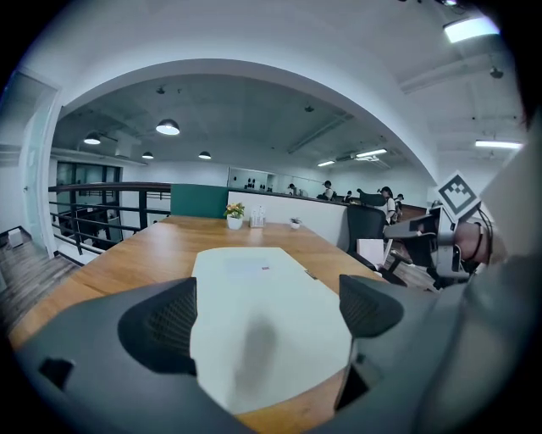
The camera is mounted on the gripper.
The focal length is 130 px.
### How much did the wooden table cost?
The photo can't tell.

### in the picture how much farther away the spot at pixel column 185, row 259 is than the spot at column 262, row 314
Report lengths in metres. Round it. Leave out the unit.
0.2

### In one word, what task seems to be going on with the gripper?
Unclear

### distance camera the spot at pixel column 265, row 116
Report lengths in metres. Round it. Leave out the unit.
3.3

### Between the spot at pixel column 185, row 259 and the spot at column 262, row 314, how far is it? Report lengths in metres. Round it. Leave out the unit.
0.3

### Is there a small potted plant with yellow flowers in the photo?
Yes, there is.

